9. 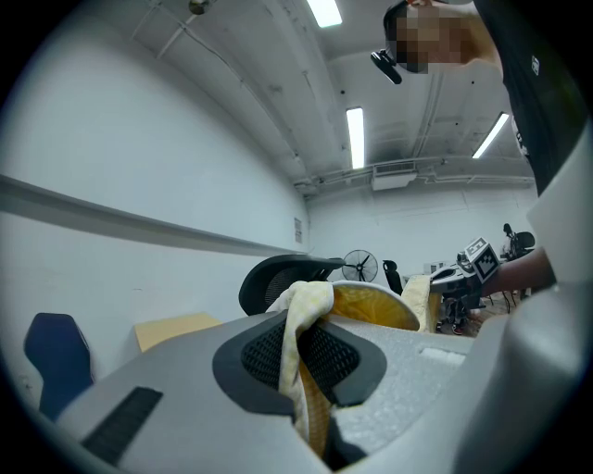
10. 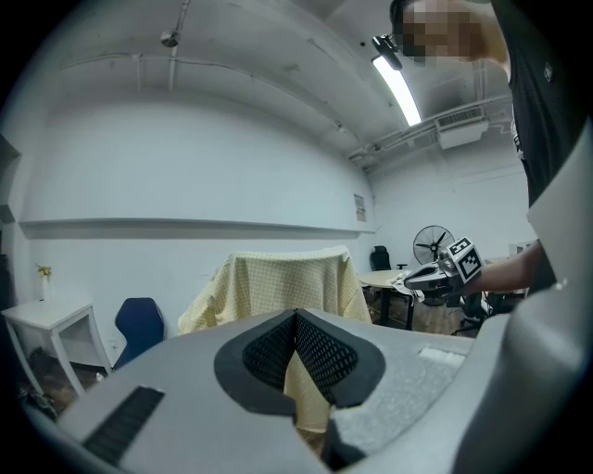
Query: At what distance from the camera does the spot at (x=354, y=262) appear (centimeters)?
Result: About 261 cm.
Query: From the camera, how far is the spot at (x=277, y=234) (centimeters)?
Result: About 170 cm.
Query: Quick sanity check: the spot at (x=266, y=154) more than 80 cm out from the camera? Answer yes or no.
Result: Yes.
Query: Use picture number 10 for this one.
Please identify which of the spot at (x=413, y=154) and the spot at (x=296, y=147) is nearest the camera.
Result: The spot at (x=296, y=147).
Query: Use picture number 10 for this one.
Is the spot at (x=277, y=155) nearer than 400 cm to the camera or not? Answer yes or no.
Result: Yes.
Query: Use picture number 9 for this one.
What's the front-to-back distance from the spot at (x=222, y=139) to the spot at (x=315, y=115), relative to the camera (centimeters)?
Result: About 38 cm.
